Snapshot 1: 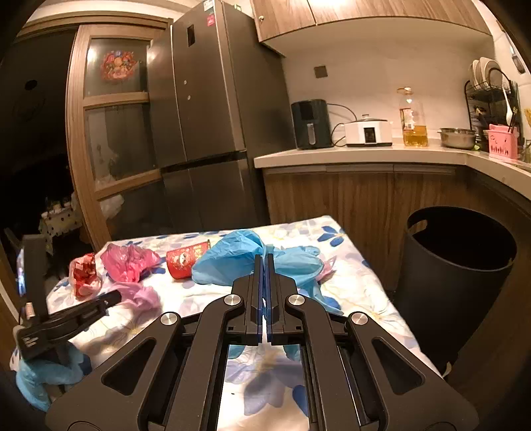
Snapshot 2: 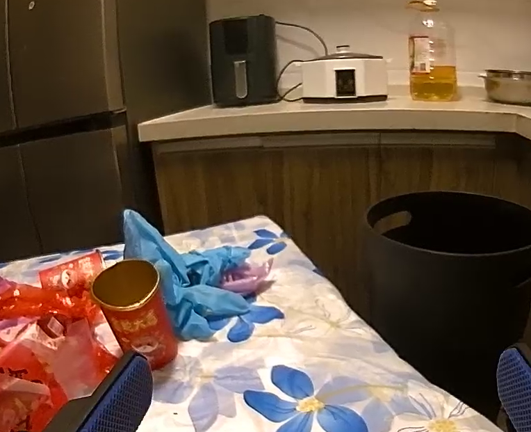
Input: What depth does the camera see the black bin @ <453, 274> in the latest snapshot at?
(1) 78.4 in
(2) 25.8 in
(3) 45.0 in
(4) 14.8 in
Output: 4
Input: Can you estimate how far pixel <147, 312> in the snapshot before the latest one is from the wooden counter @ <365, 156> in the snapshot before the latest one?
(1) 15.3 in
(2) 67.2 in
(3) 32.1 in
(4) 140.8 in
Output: 3
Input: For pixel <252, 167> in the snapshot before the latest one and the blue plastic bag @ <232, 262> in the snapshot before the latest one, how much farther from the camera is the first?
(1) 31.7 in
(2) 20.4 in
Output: 1
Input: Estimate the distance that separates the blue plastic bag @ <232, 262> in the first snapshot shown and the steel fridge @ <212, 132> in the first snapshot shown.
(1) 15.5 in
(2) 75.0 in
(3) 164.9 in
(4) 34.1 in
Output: 4
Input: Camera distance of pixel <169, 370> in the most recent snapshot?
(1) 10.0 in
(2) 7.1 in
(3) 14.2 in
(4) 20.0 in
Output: 3
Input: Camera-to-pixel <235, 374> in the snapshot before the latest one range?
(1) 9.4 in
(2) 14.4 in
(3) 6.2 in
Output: 3
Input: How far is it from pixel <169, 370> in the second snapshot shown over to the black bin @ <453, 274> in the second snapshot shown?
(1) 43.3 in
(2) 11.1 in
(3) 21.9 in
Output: 2
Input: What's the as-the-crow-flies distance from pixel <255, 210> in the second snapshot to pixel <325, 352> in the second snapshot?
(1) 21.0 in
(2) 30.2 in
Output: 2
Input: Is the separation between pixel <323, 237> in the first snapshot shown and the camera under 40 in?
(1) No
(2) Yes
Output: 2
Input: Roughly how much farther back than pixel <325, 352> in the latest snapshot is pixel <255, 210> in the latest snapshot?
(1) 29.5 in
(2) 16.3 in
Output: 1
